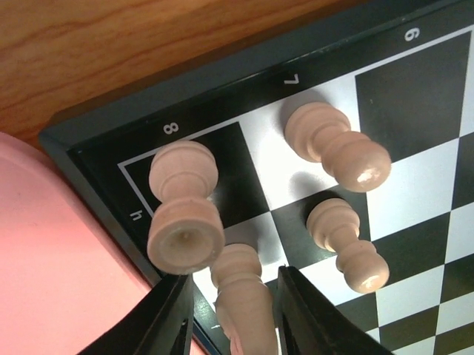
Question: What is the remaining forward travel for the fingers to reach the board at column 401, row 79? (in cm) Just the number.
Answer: 0.8

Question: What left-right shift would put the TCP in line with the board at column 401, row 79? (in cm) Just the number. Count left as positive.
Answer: -4.3

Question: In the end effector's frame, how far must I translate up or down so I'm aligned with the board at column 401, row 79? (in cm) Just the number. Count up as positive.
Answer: 6.3

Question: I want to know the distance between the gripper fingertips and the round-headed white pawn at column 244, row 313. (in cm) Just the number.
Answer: 1.7

